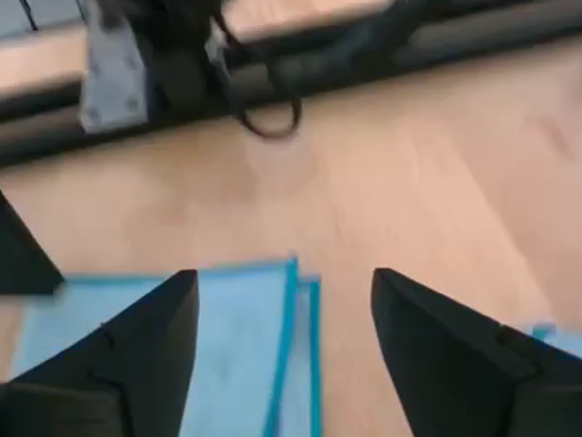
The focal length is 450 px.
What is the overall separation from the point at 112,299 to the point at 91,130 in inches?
5.75

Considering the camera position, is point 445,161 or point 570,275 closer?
point 570,275

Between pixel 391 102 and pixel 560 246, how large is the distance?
0.513 ft

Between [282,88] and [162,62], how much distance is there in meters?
0.095

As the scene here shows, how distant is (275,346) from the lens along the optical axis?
25.7cm

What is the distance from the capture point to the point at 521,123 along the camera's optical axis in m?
0.341

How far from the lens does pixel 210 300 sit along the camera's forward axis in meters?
0.276

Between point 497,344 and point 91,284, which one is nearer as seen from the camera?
point 497,344

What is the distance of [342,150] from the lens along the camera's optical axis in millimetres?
339

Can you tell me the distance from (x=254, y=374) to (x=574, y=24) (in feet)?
1.198

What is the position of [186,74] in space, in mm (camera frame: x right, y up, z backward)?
(-78, 107, -329)

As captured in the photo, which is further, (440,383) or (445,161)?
(445,161)

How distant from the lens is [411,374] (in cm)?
9.0

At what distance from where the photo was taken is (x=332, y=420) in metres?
0.234

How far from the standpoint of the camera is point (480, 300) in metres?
0.266

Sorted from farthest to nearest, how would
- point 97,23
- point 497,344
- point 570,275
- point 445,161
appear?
point 97,23 → point 445,161 → point 570,275 → point 497,344

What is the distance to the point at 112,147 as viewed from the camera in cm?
35.7

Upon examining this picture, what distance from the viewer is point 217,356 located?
25.6 centimetres

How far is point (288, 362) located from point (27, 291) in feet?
0.473

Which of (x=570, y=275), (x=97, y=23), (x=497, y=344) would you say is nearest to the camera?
(x=497, y=344)

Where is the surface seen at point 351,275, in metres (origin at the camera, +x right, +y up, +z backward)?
(0.036, -0.035, -0.280)

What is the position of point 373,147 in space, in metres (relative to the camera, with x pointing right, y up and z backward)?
(0.059, 0.052, -0.337)

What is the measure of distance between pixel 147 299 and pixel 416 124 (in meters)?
0.301
